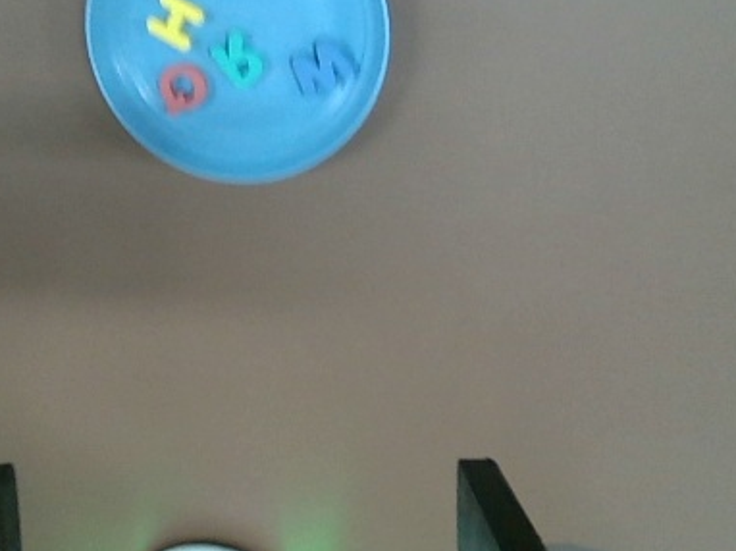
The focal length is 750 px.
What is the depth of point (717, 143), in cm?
51.5
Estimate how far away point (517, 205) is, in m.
0.545
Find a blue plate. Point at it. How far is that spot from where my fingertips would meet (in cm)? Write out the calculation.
Where the fingertips would meet: at (240, 471), depth ≈ 16.4 cm
Blue plate: at (239, 8), depth ≈ 49.6 cm
Forward = object depth - fingertip depth = 49.6 - 16.4 = 33.2 cm
Right of the fingertips ≈ -2.2 cm
Down from the fingertips ≈ -18.7 cm
Distance = √(forward² + right² + down²) = √(33.2² + (-2.2)² + (-18.7)²) = 38.2 cm
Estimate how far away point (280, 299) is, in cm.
59.1
